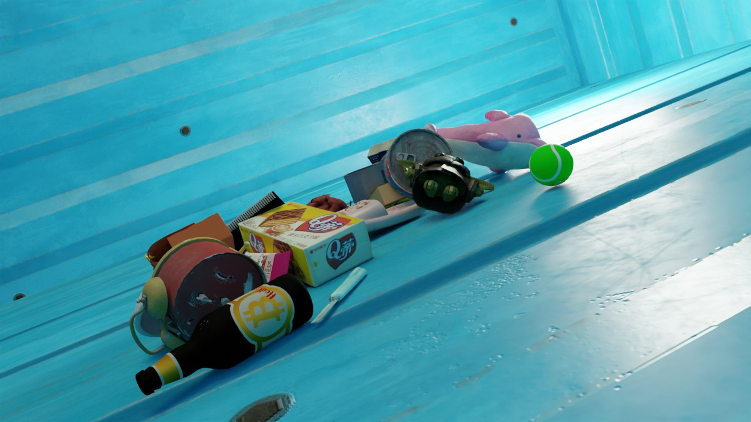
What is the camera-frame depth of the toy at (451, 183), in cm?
93.1
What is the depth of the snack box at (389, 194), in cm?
110.2
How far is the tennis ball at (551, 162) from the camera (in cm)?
82.3
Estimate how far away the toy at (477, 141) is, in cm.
108.2
